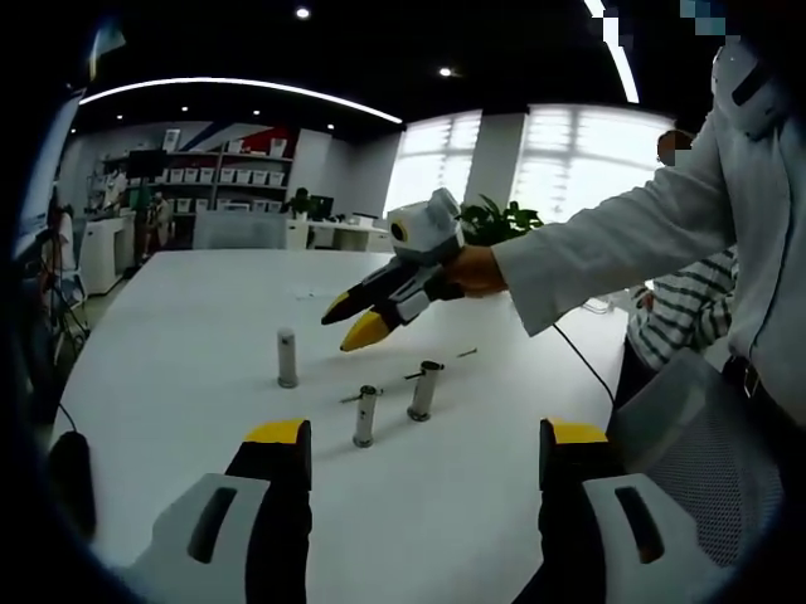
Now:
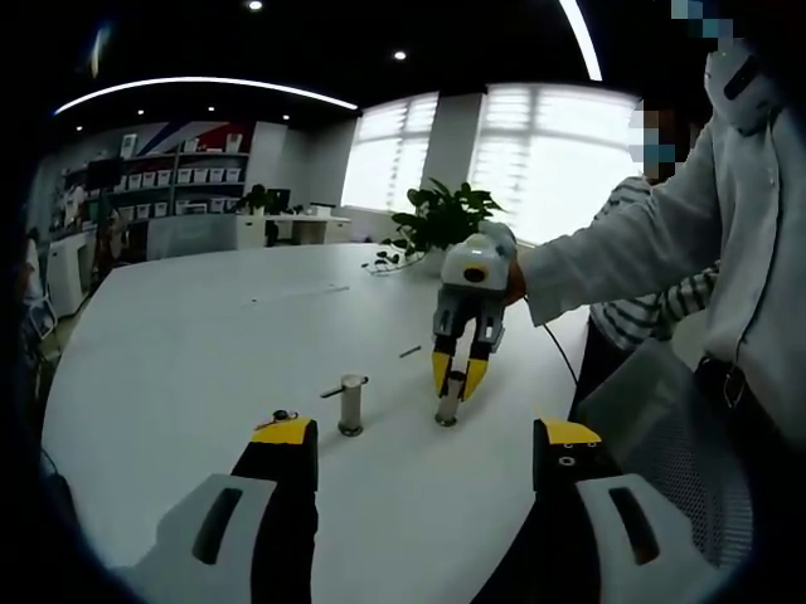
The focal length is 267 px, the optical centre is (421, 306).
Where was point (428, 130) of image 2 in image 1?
[472, 148]
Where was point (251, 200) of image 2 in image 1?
[294, 205]
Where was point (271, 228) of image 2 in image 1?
[311, 234]
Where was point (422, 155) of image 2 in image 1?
[465, 172]
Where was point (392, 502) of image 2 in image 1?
[456, 484]
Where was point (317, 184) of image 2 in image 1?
[360, 195]
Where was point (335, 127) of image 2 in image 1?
[379, 140]
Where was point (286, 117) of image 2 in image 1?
[330, 126]
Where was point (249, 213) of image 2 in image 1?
[292, 217]
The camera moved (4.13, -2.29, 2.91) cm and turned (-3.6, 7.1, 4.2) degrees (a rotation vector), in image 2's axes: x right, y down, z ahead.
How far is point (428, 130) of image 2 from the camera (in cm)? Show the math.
In image 1: (472, 148)
Lens distortion: too large to triangulate
Estimated depth ≈ 291.1 cm
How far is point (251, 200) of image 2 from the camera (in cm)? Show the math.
In image 1: (294, 205)
Lens distortion: too large to triangulate
Estimated depth ≈ 263.8 cm
